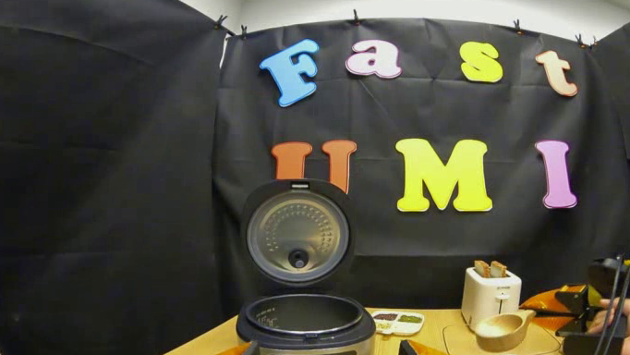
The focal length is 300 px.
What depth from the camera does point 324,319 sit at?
50.8 cm

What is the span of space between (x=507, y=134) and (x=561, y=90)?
367 millimetres

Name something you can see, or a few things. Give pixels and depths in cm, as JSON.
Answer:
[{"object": "rice cooker", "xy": [307, 342], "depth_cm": 35.5}]

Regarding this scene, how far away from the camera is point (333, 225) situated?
652mm

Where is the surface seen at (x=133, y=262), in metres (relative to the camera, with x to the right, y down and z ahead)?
(-0.608, 0.287, 0.805)

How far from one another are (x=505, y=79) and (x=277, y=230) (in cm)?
105.0

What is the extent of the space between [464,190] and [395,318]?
0.534 metres

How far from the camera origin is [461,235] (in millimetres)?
878

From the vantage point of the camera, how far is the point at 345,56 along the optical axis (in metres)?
1.145

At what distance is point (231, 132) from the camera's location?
3.880 feet

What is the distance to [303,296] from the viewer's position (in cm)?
56.2

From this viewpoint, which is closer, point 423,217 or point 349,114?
point 423,217

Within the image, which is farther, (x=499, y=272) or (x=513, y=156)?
(x=513, y=156)

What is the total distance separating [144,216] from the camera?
2.877 ft

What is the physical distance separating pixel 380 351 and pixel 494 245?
584 millimetres

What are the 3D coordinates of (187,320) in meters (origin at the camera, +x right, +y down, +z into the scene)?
(-0.506, 0.590, 0.925)

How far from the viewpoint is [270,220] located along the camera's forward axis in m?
0.658
